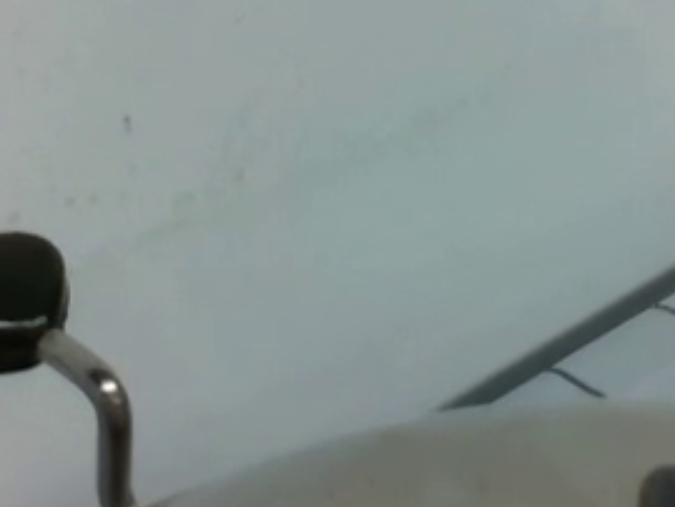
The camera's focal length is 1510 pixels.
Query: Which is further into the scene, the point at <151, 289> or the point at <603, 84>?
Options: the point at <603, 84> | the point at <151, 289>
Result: the point at <603, 84>
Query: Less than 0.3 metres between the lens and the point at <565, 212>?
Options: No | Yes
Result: No
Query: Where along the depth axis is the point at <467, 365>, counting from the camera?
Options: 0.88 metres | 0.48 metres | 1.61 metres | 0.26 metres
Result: 0.48 metres
